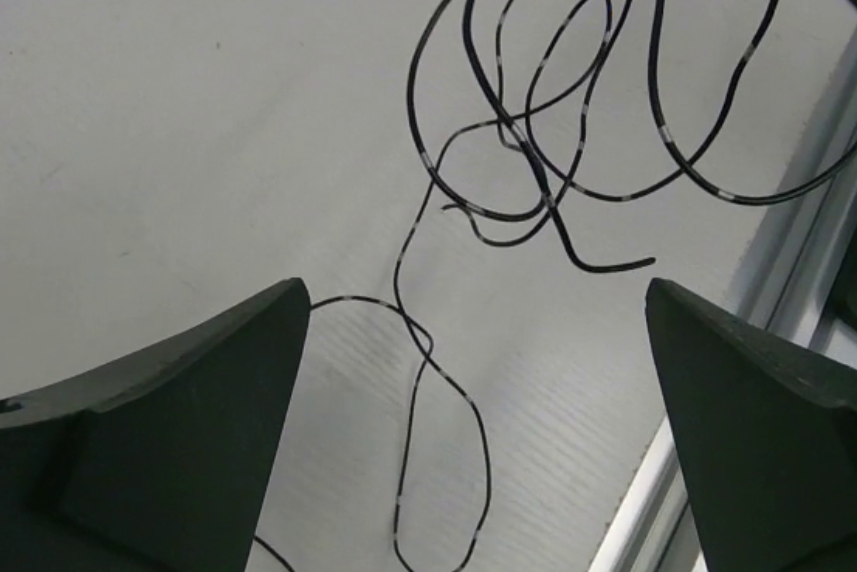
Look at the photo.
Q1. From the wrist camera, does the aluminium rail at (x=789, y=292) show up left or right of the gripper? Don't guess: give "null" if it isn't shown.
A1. Right.

